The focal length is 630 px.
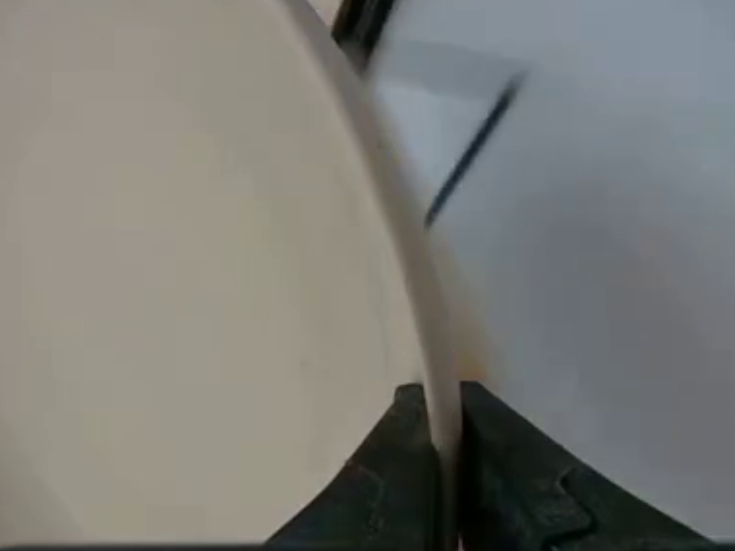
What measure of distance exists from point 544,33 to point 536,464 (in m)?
0.408

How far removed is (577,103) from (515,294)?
5.42 inches

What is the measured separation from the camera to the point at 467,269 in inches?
19.79

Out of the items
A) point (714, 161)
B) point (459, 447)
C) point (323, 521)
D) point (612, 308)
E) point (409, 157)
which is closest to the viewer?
point (323, 521)

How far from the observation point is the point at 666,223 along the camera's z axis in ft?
1.116

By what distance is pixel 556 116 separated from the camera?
413 millimetres

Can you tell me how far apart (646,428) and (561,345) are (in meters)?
0.080

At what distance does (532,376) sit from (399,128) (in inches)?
10.70

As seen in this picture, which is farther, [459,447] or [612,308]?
[612,308]

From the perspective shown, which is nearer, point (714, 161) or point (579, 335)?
point (714, 161)

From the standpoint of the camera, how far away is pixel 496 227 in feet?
1.541

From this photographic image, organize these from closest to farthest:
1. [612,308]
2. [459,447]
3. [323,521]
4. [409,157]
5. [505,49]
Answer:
1. [323,521]
2. [459,447]
3. [612,308]
4. [505,49]
5. [409,157]

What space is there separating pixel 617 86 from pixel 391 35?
11.15 inches

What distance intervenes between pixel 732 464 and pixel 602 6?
272 millimetres

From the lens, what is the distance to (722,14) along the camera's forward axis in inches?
12.18

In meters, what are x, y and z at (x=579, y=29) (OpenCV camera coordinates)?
(0.133, -0.154, 0.392)

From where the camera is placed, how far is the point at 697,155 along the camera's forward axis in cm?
32.3

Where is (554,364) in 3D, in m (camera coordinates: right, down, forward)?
(0.127, 0.061, 0.418)

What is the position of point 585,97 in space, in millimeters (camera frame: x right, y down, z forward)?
(137, -111, 390)

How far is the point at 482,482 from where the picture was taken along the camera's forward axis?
0.080 metres

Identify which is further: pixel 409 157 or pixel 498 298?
pixel 409 157

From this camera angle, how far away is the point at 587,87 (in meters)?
0.388

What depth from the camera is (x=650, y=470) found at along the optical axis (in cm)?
35.1
